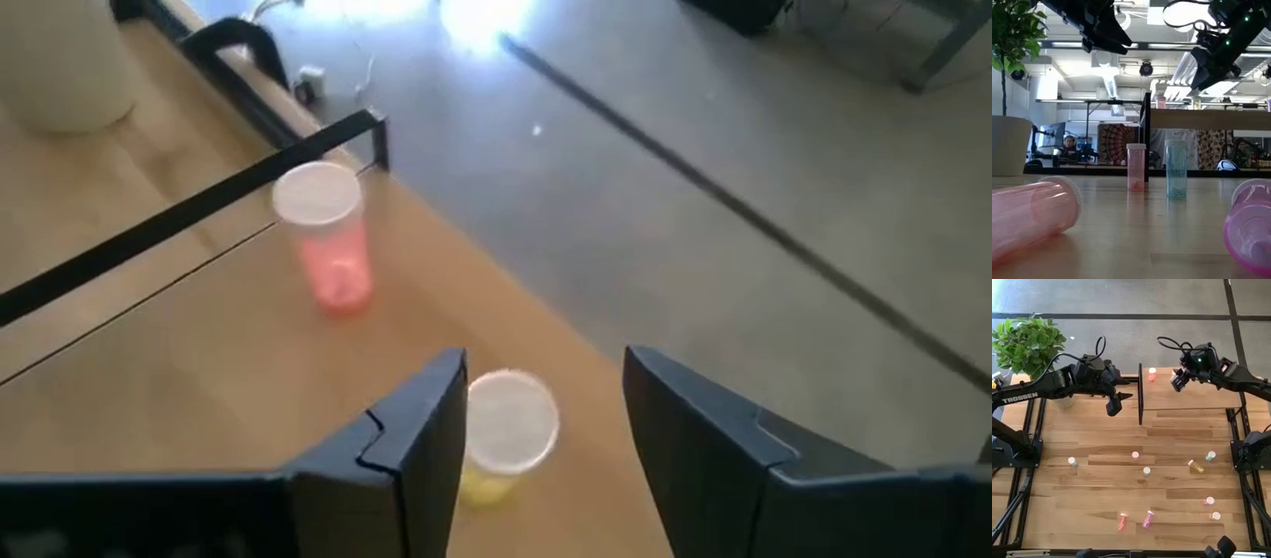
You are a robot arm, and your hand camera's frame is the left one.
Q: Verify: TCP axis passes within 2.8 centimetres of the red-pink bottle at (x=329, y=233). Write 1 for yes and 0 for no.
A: 0
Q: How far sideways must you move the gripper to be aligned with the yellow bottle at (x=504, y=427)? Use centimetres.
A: It comes to 1.1 centimetres left.
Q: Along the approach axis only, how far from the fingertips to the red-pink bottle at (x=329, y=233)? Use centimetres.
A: Looks like 5.5 centimetres.
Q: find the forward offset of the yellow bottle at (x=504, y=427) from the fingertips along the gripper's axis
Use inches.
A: Something like 0.3 inches.
